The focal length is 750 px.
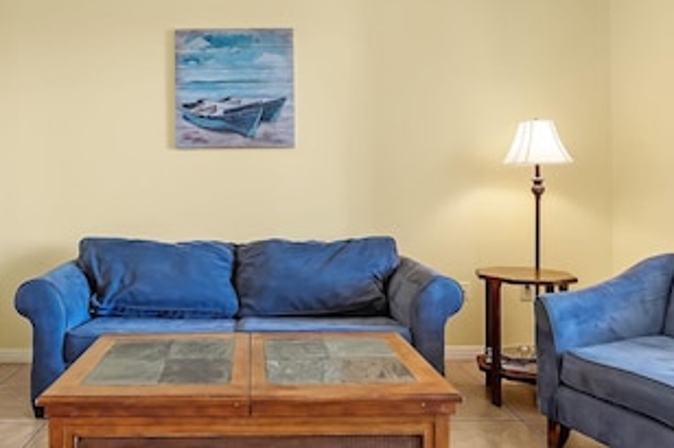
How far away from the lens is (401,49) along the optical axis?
461cm

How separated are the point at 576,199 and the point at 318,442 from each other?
308 cm

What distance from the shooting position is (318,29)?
14.9ft

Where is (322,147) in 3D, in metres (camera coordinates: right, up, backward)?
(-0.10, 0.47, -4.59)

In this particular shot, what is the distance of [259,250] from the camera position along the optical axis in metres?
4.23

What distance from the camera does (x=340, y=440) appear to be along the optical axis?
224 centimetres

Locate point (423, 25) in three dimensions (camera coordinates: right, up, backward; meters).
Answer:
(0.52, 1.23, -4.62)

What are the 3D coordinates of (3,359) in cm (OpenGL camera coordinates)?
(-205, -83, -449)

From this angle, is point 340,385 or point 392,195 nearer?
point 340,385

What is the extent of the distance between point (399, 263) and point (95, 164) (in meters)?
1.91

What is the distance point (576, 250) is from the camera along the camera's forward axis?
485 cm

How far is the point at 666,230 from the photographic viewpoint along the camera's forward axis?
4266 millimetres

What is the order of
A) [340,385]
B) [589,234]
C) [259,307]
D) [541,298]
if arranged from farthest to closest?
[589,234], [259,307], [541,298], [340,385]

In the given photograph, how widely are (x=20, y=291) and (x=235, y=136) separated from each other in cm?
161

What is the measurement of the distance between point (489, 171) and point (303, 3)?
1.53 m

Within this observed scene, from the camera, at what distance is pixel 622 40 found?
4627mm

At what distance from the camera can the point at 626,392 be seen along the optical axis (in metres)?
2.83

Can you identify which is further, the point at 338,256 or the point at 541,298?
the point at 338,256

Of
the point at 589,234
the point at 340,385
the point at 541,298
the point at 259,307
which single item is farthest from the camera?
the point at 589,234

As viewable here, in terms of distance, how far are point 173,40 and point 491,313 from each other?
2399mm

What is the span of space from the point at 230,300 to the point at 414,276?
984mm

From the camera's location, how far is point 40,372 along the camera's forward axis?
11.3 ft
